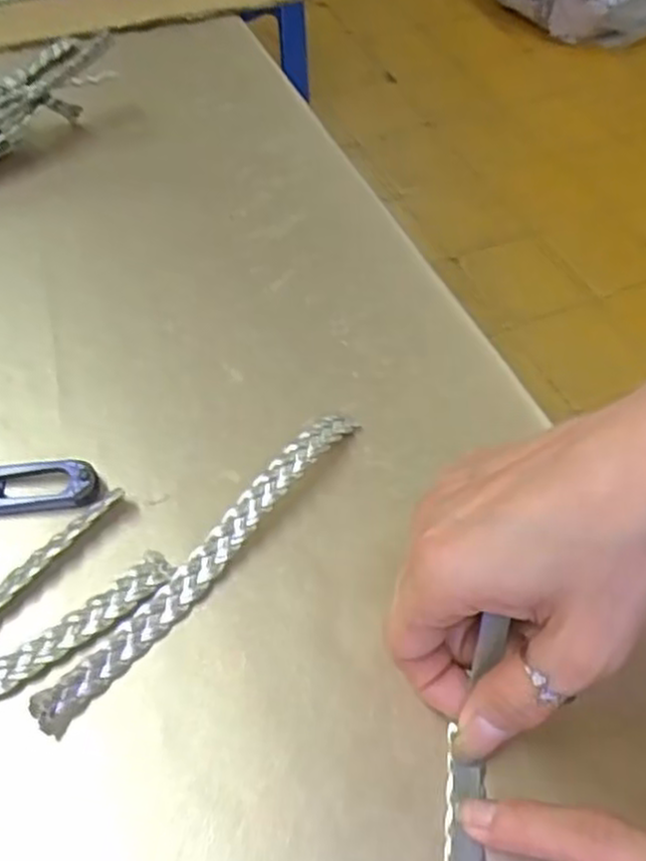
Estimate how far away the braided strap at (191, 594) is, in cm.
29.9
